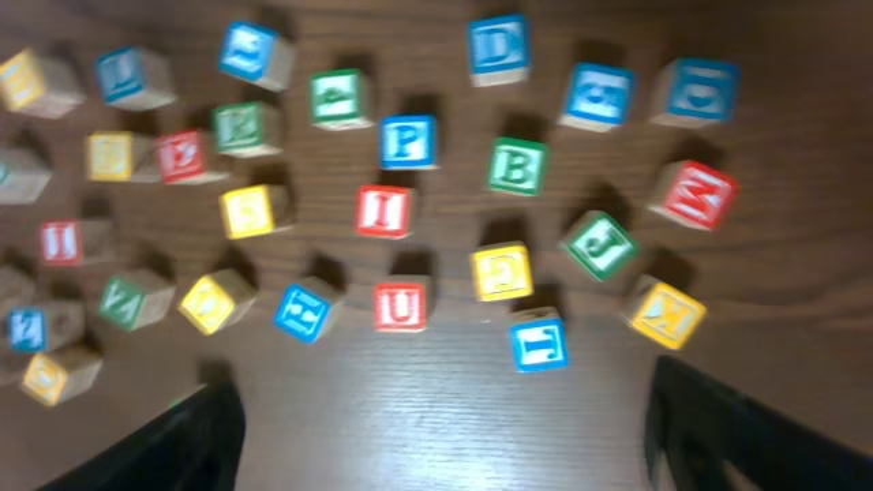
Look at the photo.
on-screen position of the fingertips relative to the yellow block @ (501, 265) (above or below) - below
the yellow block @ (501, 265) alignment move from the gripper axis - right: 0.040 metres and down: 0.050 metres
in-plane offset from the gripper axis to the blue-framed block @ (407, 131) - left: 0.016 metres and up: 0.022 metres
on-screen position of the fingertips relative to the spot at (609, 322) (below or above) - below
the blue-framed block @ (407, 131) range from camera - 0.264 metres
